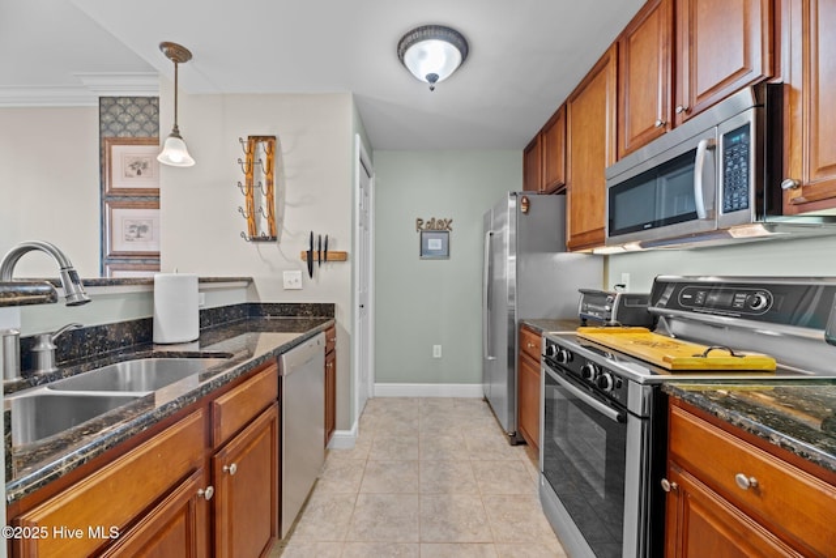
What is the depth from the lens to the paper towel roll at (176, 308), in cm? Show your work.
Edges: (176, 273), (175, 344)
Physical size across the view ≈ 30.1 cm
Size in pixels = √((176 − 175)² + (344 − 273)²) = 71 px
Focal length ≈ 360 px
Distance = focal length × physical size ÷ size in pixels = 360 × 30.1 ÷ 71 = 152.6 cm
